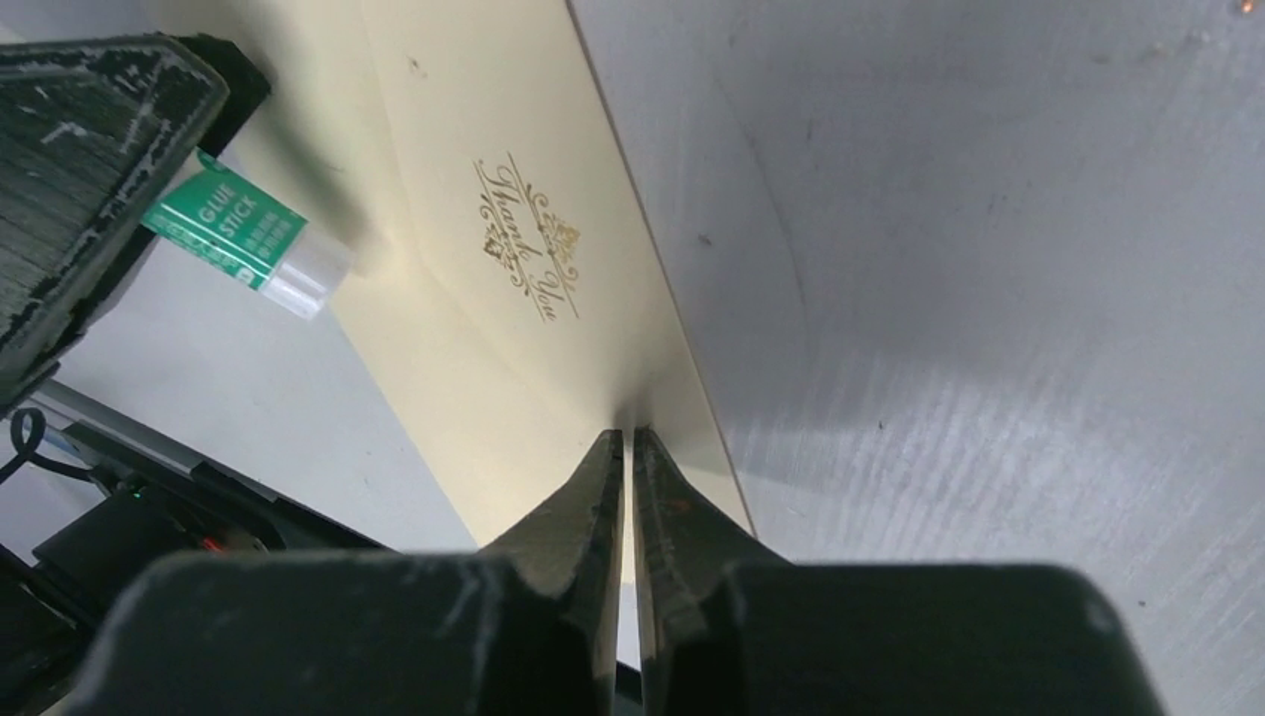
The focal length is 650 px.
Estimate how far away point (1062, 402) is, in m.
0.099
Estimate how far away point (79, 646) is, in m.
0.336
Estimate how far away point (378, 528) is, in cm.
26.4
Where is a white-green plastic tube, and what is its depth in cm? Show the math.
Location: (217, 215)
Edge pixels: (227, 273), (274, 200)
Size in the image = sqrt((274 - 227)^2 + (273 - 200)^2) = 87 px
Real size: about 1.9 cm
Distance from the camera = focal length * real size / size in the image = 650 * 1.9 / 87 = 14.2 cm
